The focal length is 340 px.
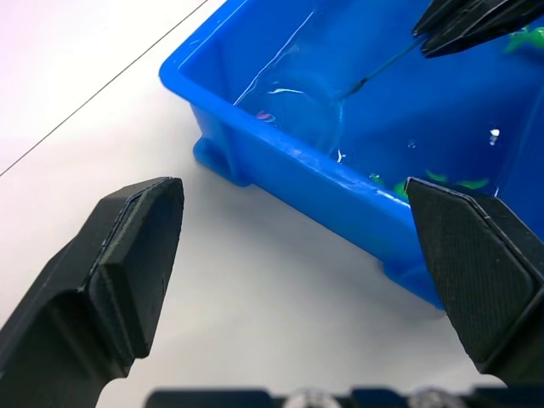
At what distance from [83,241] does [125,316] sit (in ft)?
0.052

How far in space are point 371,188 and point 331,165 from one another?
0.79 inches

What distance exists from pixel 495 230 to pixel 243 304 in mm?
157

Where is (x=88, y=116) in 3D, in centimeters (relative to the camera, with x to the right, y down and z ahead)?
(-14.7, -6.8, 26.5)

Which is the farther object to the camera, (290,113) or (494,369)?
(290,113)

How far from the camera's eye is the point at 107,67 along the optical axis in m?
0.288

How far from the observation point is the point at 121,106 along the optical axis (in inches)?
10.52

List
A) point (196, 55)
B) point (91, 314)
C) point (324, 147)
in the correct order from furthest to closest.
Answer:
point (324, 147) → point (196, 55) → point (91, 314)

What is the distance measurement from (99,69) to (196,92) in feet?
0.591

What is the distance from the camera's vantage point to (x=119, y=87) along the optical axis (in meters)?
0.277

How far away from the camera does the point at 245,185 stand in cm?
23.0

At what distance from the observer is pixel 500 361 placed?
0.204 feet

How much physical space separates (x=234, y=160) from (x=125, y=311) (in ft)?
0.504

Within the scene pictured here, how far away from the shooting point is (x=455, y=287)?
73 mm

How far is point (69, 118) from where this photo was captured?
26.5 cm

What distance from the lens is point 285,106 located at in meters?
0.246

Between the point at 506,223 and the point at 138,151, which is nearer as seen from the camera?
the point at 506,223

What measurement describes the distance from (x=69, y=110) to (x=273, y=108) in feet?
0.548

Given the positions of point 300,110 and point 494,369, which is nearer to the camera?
point 494,369

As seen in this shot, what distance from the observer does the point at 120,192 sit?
0.250 ft

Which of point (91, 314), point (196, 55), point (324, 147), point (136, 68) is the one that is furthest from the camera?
point (136, 68)

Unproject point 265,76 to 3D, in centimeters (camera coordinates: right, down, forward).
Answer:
(-0.5, -9.6, 25.4)

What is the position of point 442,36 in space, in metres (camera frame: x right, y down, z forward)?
(0.084, -0.081, 0.163)
